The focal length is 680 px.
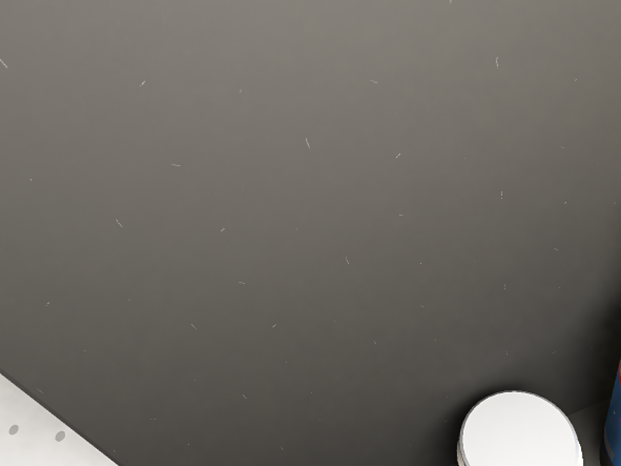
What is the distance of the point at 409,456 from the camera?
20.02 inches

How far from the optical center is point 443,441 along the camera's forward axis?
0.509m

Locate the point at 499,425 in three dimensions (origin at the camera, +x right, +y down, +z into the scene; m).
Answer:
(0.119, 0.121, 0.435)

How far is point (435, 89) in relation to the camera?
0.260 m

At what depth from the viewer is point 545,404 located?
43.6 cm

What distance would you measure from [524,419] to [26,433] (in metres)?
0.477

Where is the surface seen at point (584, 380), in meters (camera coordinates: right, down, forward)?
(0.201, 0.108, 0.510)

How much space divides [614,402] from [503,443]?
7.9 centimetres

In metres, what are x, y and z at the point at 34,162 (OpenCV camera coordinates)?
(-0.093, -0.024, 0.225)

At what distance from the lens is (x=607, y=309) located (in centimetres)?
43.9

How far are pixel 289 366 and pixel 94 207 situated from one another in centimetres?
16.0

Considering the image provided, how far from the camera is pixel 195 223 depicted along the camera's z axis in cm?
26.9

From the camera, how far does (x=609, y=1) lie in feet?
0.843

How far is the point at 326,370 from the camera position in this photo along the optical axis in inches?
15.07

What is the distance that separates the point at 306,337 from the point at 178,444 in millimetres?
107

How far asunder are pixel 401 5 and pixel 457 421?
0.344 metres

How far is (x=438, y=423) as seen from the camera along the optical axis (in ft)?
1.584
